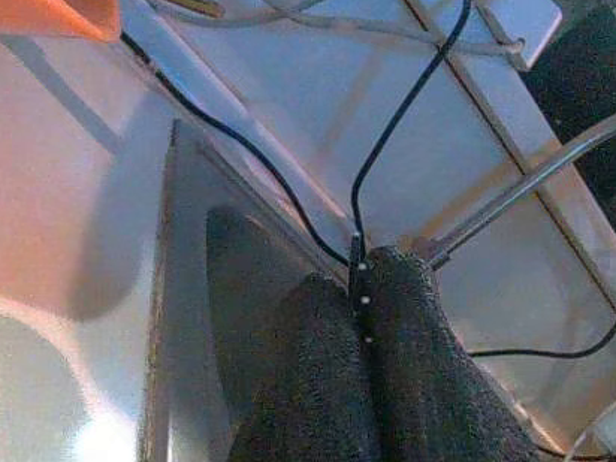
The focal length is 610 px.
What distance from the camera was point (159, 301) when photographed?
0.225 meters

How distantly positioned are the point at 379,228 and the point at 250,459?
53.8 cm

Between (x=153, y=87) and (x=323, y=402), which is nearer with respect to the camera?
(x=323, y=402)

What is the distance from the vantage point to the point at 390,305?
0.256 feet

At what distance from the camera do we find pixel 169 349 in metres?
0.208

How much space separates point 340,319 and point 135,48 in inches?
16.29

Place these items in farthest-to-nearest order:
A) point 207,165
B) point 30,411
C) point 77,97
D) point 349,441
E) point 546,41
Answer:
point 546,41 > point 207,165 > point 77,97 > point 30,411 > point 349,441

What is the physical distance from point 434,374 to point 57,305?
143mm

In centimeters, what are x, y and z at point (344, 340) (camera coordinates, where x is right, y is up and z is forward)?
(0.4, -1.3, 7.3)

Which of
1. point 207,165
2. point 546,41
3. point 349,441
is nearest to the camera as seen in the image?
point 349,441

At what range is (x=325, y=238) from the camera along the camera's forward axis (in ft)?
1.920

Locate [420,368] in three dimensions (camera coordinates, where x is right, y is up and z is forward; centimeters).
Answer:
(1.3, -1.6, 6.7)

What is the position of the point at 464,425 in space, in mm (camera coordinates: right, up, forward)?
(16, -20, 61)

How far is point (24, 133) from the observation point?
23.4 centimetres

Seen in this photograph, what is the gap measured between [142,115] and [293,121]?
19.8 centimetres

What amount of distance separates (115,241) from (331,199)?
1.181ft

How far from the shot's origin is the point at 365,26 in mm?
495

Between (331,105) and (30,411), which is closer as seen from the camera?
(30,411)

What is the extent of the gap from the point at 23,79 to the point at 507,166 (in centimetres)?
43.8

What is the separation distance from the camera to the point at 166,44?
488mm

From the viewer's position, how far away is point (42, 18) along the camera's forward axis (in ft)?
0.421

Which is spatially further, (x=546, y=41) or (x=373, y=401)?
(x=546, y=41)

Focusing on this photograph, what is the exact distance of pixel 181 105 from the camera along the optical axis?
447mm
